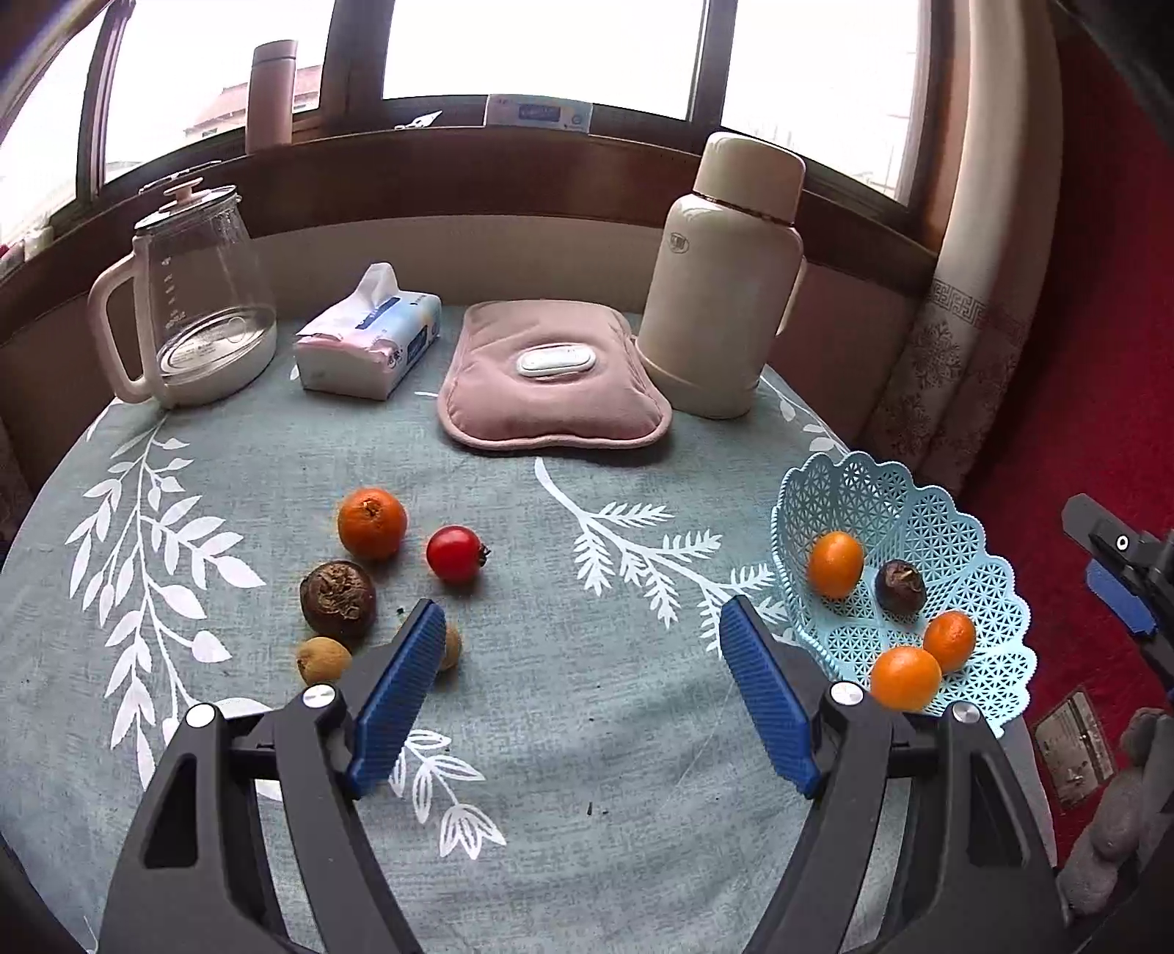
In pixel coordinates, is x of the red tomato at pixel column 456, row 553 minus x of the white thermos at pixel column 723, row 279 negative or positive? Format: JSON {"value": "negative"}
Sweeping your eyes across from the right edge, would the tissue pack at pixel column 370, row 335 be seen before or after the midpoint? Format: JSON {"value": "after"}
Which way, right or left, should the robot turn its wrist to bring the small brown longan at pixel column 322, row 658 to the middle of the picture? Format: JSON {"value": "left"}
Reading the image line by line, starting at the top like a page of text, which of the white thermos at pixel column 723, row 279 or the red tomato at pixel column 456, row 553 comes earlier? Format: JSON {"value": "the white thermos"}
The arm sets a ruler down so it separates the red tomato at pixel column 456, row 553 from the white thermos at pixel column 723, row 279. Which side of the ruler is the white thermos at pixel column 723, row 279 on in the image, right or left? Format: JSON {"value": "right"}
